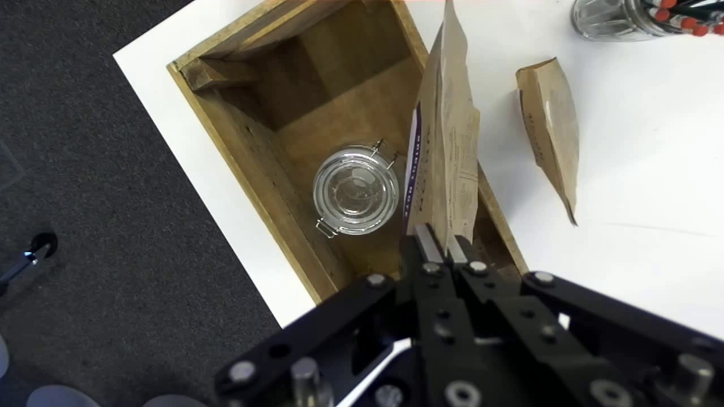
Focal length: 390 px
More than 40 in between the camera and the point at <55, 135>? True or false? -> True.
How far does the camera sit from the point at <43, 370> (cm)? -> 176.2 cm.
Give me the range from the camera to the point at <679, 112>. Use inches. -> 17.6 in.
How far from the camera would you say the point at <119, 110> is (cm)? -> 133.5 cm.
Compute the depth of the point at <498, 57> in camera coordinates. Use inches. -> 17.9 in.
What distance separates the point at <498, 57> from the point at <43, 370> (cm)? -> 225.8 cm.
